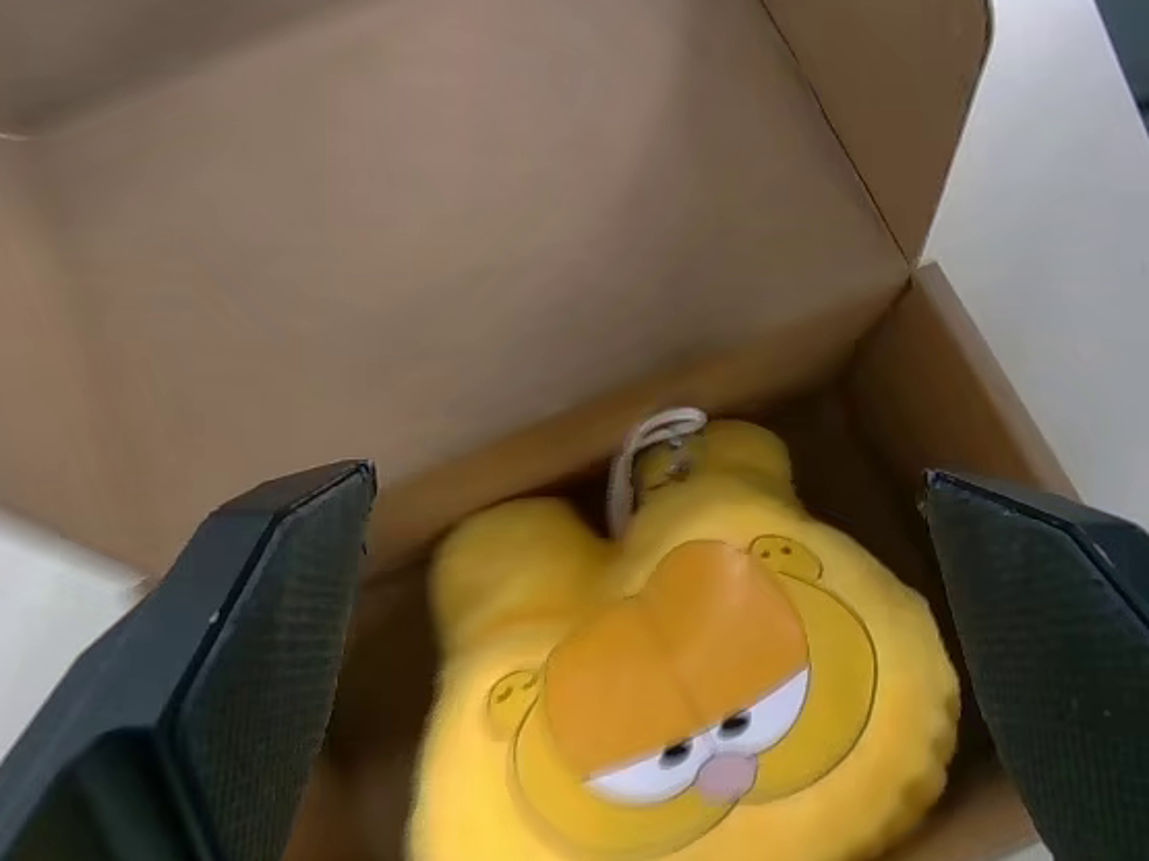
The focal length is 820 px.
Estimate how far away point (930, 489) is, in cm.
10.2
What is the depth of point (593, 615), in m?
0.167
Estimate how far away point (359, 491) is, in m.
0.097
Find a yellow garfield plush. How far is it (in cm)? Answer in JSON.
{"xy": [694, 717], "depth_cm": 14.8}
